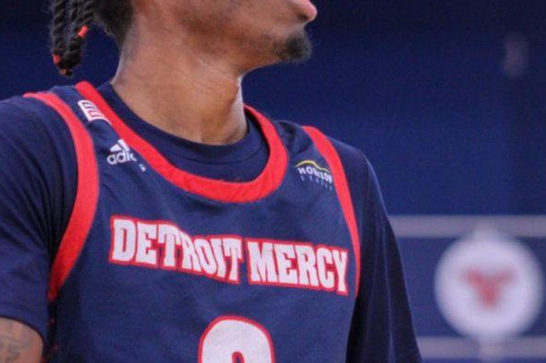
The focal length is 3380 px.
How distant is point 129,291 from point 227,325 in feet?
0.47

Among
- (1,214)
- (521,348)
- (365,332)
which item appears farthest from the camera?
(521,348)

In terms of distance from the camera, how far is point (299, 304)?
4.09 meters

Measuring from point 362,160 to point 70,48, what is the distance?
1.46ft

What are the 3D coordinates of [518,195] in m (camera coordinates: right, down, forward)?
(1.75, 0.10, 24.21)

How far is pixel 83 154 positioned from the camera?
3972 mm

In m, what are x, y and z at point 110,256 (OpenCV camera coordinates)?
(-0.19, 0.09, 3.86)

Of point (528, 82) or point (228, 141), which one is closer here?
point (228, 141)

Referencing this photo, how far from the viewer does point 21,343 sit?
12.1ft

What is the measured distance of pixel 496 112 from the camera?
2425 centimetres

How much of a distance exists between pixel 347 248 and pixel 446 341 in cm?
1658

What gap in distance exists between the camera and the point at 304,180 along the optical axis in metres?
4.36

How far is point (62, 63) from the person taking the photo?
456 cm

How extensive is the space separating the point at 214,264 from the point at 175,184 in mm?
146

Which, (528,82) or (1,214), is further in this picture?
(528,82)

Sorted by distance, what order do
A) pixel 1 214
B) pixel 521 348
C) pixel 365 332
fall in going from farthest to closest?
pixel 521 348, pixel 365 332, pixel 1 214

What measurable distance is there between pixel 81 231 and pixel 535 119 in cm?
2066

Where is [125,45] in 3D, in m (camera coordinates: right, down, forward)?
(-0.20, -0.18, 4.58)

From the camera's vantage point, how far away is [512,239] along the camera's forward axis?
70.2 ft

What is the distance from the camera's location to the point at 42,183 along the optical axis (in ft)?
12.7

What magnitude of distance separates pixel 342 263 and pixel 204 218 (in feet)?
0.93

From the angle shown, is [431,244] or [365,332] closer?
[365,332]

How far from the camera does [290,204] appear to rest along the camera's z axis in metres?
4.25
